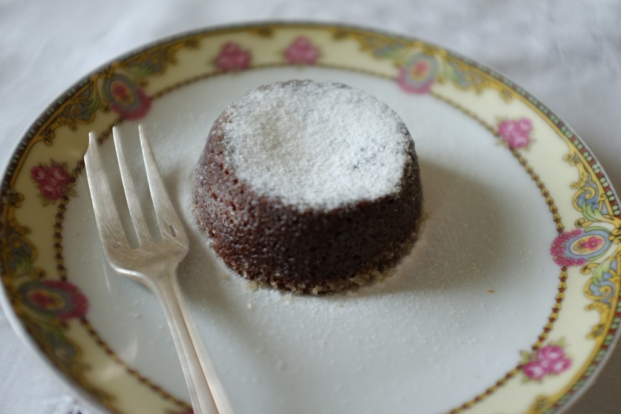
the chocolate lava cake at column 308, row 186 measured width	7 centimeters
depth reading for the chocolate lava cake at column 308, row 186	25 centimeters
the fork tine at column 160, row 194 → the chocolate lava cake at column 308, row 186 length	5 centimeters
